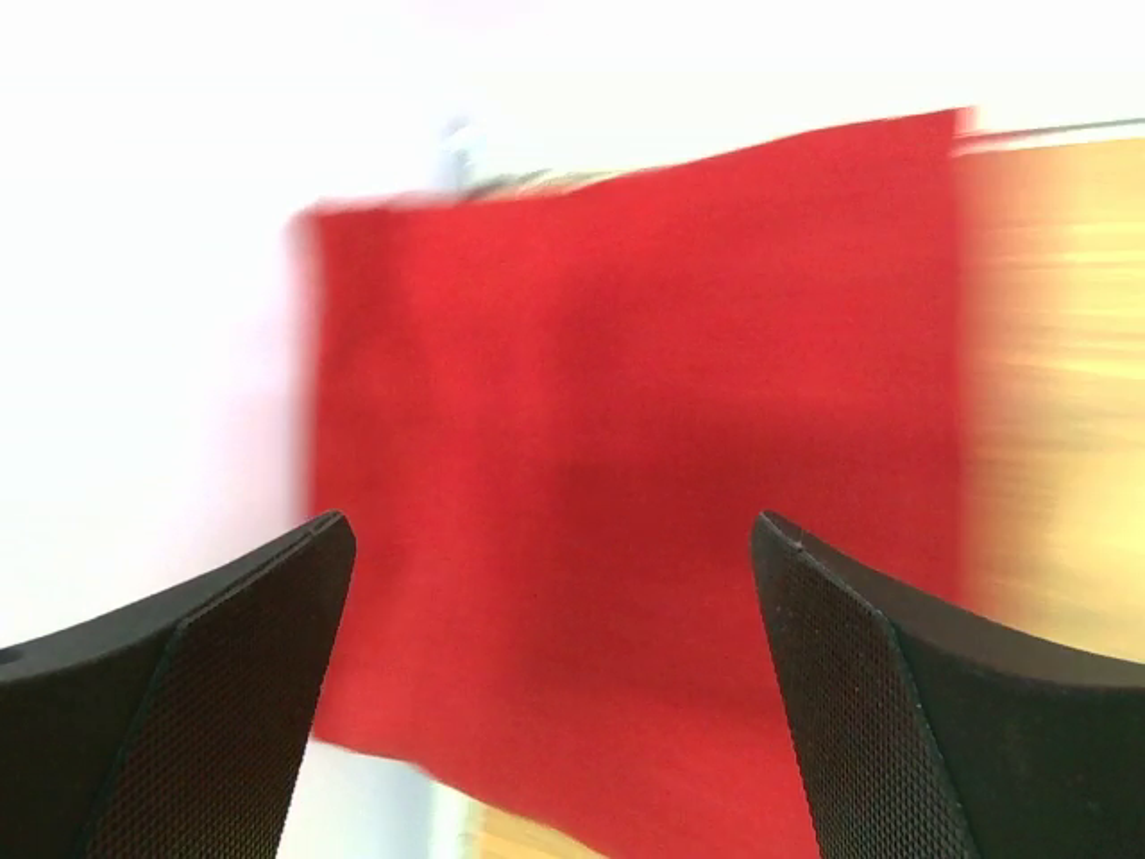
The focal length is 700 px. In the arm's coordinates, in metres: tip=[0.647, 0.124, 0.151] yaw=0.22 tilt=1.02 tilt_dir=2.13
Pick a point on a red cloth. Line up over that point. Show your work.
Red cloth: at (575, 385)
Where the gripper would land: (690, 508)
Gap right in the image ~ -0.041 m
Gap up in the image ~ 0.043 m
Image right, in the arm's axes = (cos(yaw), sin(yaw)) = (cos(0.22), sin(0.22)) = (0.976, 0.218)
Image up, in the arm's axes = (-sin(yaw), cos(yaw)) = (-0.218, 0.976)
Move = gap right * image right + gap up * image up = -0.041 * (0.976, 0.218) + 0.043 * (-0.218, 0.976) = (-0.049, 0.033) m
Goal = tip + move = (0.647, 0.124) + (-0.049, 0.033) = (0.598, 0.157) m
Distance to move = sqrt((-0.049)**2 + 0.033**2) = 0.059 m
Lined up to begin with (within 0.02 m)? 0.059 >= 0.02, so no
